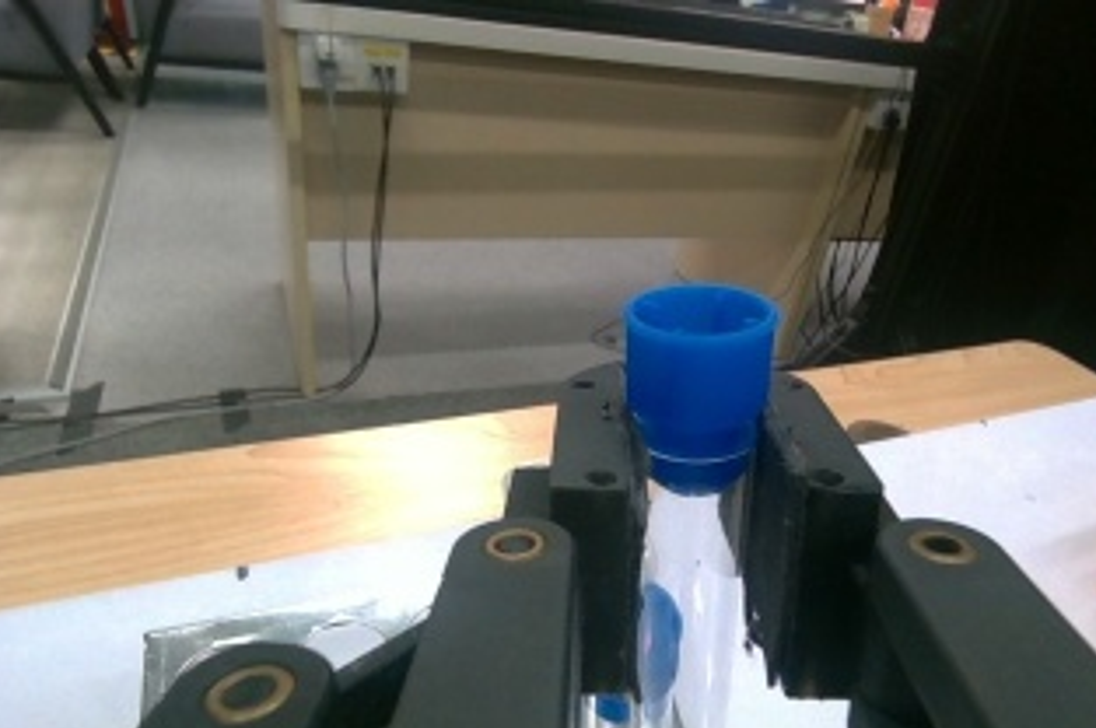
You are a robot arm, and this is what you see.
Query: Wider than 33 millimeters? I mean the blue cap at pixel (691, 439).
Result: No
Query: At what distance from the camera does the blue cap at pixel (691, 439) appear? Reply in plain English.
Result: From the viewpoint of this photo, the blue cap at pixel (691, 439) is 9.5 centimeters away.
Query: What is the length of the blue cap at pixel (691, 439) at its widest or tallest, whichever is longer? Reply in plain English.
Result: The estimated length of the blue cap at pixel (691, 439) is 2.7 centimeters.
